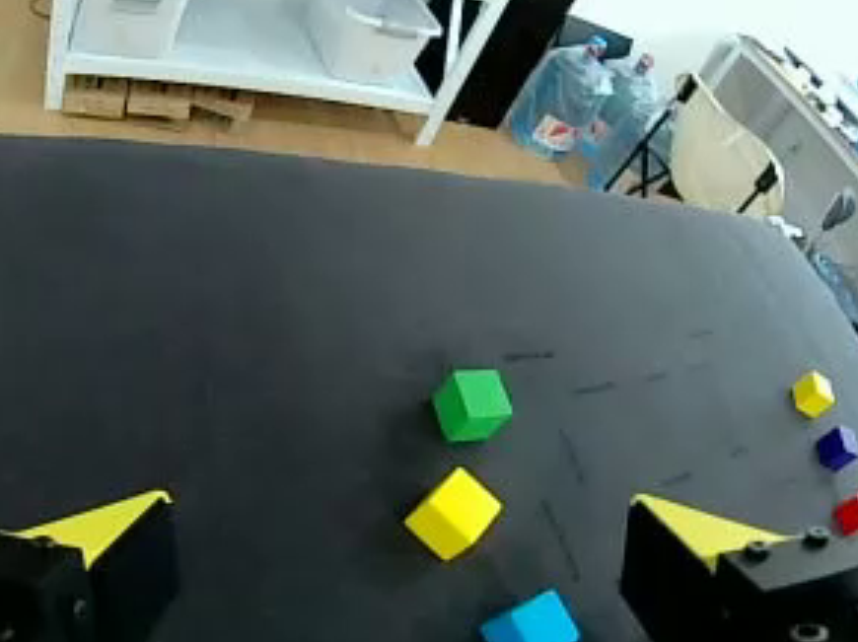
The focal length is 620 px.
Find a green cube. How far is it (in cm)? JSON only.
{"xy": [471, 403], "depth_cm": 33.0}
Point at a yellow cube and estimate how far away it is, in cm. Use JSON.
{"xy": [460, 507], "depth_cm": 28.2}
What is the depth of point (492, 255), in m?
0.47
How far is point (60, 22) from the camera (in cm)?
123.5
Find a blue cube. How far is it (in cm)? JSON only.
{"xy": [536, 631], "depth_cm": 25.1}
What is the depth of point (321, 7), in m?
1.68
